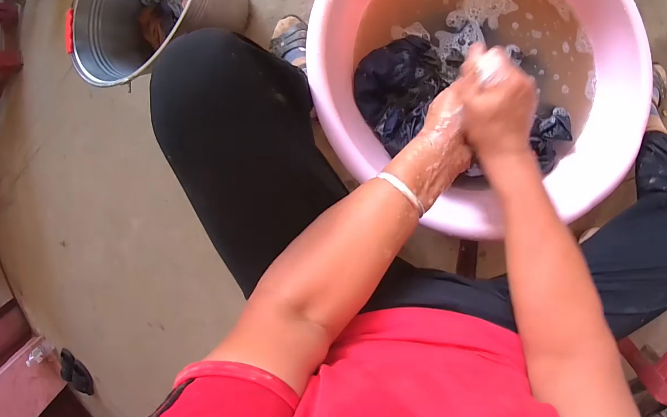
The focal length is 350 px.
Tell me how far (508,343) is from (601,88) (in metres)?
0.52

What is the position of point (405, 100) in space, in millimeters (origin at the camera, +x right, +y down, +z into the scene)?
(123, -190, 573)

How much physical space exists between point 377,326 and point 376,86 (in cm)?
39.9

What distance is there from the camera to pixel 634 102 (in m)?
0.40

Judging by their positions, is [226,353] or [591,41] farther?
[591,41]

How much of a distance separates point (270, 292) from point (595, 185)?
1.724 ft

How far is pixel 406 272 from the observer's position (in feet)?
1.30

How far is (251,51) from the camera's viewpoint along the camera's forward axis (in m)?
0.26

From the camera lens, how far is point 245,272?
13.06 inches

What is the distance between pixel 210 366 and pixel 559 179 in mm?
610

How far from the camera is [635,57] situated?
369 mm

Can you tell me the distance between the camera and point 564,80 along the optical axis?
0.51m

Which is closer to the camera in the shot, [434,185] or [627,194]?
[434,185]

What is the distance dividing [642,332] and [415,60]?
1089mm

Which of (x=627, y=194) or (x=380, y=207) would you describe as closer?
(x=380, y=207)

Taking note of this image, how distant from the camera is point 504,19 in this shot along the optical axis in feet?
1.66

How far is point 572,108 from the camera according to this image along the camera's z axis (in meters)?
0.53

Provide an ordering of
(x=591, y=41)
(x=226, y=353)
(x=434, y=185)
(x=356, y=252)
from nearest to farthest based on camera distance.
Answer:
1. (x=226, y=353)
2. (x=356, y=252)
3. (x=434, y=185)
4. (x=591, y=41)

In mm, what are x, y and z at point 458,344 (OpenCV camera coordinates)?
(120, 137, 308)

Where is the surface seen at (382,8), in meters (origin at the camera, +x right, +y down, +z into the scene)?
(0.075, -0.364, 0.548)

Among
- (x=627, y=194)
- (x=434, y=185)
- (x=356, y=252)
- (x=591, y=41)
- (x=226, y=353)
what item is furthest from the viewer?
(x=627, y=194)

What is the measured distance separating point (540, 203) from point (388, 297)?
18.4 centimetres

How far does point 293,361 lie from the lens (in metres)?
0.24
